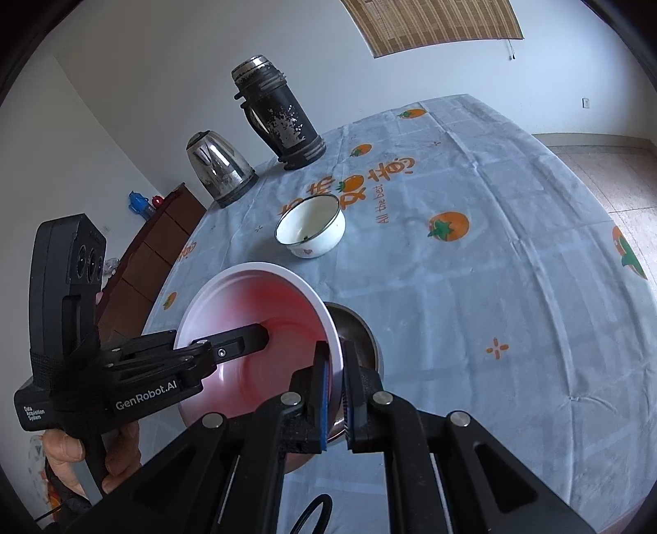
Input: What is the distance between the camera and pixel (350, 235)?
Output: 36.0 centimetres from the camera.
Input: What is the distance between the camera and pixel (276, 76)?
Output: 43.9 centimetres from the camera.
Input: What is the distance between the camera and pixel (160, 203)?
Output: 210.1 centimetres from the camera.
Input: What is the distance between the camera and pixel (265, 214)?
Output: 53.5 centimetres from the camera.
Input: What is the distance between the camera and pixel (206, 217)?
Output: 76.4 centimetres from the camera.
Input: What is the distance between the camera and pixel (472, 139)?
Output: 37.6 centimetres from the camera.
